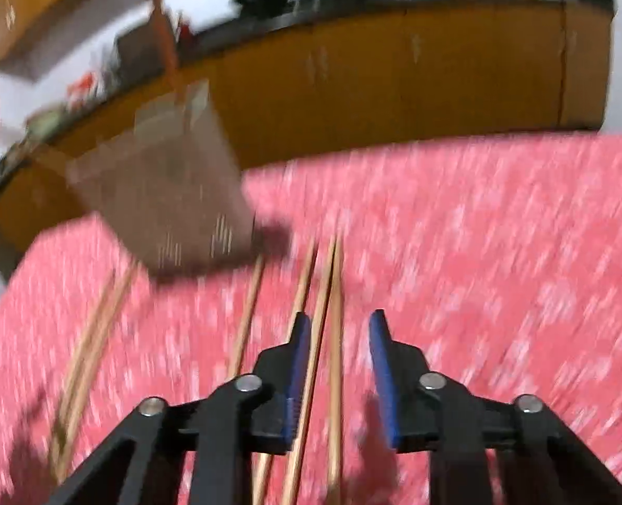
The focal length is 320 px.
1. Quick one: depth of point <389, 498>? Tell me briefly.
Point <389, 498> sits about 131 mm away.
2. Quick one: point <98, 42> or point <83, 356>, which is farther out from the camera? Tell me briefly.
Looks like point <98, 42>.
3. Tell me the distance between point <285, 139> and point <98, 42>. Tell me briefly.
Roughly 1550 mm.
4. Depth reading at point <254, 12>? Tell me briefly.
About 1159 mm from the camera.
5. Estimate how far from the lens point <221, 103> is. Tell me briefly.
Roughly 1260 mm from the viewpoint.
